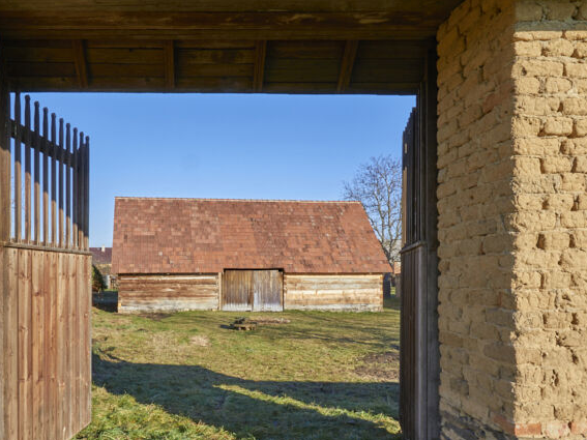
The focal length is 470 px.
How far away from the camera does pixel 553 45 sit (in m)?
3.64

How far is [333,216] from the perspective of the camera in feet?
78.8

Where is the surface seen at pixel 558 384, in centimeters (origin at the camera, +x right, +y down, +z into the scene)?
(173, 113, 340)

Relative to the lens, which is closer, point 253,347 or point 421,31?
point 421,31

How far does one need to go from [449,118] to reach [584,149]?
1.07 m

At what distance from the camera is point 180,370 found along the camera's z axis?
30.5 feet

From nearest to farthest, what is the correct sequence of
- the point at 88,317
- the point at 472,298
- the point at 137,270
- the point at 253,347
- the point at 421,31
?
1. the point at 472,298
2. the point at 421,31
3. the point at 88,317
4. the point at 253,347
5. the point at 137,270

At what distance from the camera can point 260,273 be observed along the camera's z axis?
20.6 m

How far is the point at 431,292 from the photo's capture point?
453cm

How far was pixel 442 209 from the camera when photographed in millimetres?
4441

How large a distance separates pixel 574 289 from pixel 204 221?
63.5ft

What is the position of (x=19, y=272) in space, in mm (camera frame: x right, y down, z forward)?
(-2633, 504, 4072)

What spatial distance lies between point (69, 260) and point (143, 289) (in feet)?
47.5

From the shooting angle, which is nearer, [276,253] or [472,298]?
[472,298]

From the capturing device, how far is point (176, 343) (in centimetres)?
1231

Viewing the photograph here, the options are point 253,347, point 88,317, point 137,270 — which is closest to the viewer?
point 88,317

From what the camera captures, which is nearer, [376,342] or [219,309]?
[376,342]

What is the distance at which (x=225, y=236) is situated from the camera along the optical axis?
839 inches

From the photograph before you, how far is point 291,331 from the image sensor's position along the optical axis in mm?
15349

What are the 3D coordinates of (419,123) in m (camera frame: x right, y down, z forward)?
(1.21, -0.93, 5.09)

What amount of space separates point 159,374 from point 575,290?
7.37 meters

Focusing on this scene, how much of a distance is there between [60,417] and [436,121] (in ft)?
16.4

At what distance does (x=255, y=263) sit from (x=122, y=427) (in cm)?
1502
